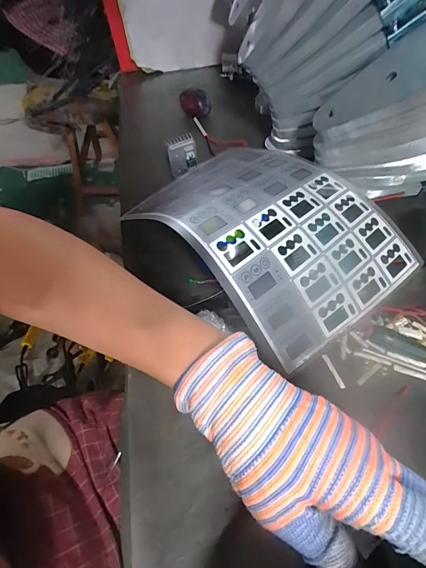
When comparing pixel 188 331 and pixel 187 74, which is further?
pixel 187 74

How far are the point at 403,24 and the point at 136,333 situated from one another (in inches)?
13.32

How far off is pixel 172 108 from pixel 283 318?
1.357 ft

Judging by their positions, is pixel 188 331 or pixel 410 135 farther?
pixel 410 135

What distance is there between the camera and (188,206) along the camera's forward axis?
0.959 feet

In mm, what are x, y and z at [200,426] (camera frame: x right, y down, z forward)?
(-7, 75, 176)

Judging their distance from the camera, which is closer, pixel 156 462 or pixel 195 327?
pixel 195 327

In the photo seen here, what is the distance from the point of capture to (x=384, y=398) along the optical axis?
279 mm

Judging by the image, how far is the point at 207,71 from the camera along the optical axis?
553mm

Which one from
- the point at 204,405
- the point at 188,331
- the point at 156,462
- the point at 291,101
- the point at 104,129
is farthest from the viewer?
the point at 104,129

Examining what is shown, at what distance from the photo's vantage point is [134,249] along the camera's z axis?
37.3cm

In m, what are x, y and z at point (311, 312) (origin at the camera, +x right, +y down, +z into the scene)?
(0.085, 0.024, 0.290)

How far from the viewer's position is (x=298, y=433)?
156 mm

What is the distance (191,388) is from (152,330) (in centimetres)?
4.0

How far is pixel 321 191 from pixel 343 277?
0.088 meters

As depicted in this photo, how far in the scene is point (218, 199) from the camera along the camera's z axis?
301 mm

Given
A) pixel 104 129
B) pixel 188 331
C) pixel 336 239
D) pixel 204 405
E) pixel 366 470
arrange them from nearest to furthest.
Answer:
pixel 366 470 < pixel 204 405 < pixel 188 331 < pixel 336 239 < pixel 104 129

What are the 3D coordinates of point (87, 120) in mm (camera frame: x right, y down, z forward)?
(-398, -519, 1073)

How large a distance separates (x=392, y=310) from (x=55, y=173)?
1740 millimetres

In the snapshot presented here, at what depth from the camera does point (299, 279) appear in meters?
0.283

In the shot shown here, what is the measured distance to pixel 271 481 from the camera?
15.4 cm

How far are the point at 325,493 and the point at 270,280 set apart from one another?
16.0cm

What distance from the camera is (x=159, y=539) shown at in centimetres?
23.8
